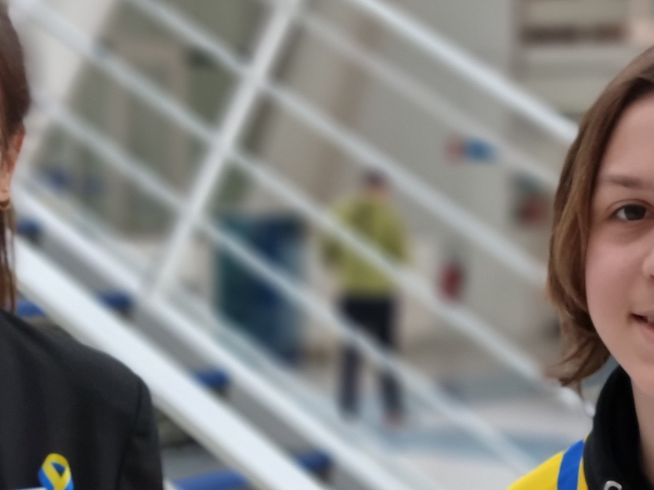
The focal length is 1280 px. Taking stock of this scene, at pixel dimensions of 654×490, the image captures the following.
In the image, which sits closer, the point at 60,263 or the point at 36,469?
the point at 36,469

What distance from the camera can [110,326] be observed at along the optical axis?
93.8 inches

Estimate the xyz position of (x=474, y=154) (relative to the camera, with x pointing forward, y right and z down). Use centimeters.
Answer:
(308, 35, -22)

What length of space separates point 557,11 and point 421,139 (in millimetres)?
1456

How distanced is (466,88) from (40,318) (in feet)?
28.1

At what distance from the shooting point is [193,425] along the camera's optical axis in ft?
6.86

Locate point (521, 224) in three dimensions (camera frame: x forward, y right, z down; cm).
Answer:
(1083, 163, -17)

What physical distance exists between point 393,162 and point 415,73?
74cm

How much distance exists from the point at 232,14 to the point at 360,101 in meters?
1.30

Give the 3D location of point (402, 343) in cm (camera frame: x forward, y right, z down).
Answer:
(1013, 60, 78)

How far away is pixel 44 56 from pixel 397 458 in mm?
1635

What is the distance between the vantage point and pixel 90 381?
107 centimetres

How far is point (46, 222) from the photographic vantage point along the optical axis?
9.73ft

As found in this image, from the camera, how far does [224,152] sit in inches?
115

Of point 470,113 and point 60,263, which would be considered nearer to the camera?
point 60,263

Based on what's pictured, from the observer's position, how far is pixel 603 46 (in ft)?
32.3

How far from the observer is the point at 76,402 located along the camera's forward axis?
1.07 meters

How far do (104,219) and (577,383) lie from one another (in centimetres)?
835

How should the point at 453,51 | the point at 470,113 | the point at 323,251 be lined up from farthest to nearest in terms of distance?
the point at 470,113, the point at 323,251, the point at 453,51

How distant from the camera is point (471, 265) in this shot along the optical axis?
1051 cm

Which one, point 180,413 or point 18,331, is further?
point 180,413

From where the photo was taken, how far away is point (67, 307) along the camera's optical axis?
7.76ft

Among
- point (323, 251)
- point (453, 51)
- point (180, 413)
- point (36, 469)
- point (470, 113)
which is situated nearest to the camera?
point (36, 469)
